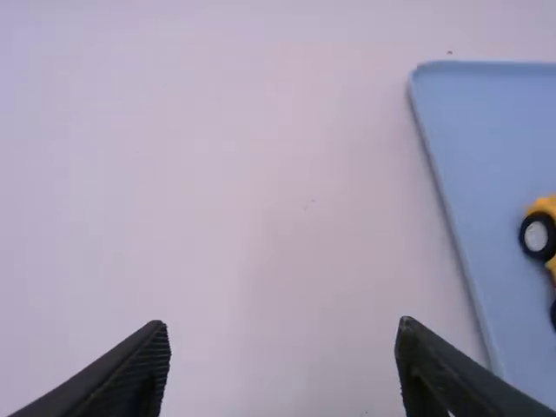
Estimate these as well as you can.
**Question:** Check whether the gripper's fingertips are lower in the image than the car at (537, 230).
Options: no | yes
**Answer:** yes

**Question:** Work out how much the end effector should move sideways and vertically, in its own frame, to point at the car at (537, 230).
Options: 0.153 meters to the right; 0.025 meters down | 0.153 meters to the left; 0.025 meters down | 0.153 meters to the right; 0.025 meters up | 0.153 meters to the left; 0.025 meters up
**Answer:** 0.153 meters to the right; 0.025 meters down

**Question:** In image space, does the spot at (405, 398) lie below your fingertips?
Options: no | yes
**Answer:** yes

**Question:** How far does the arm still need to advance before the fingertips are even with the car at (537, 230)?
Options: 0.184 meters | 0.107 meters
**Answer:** 0.107 meters

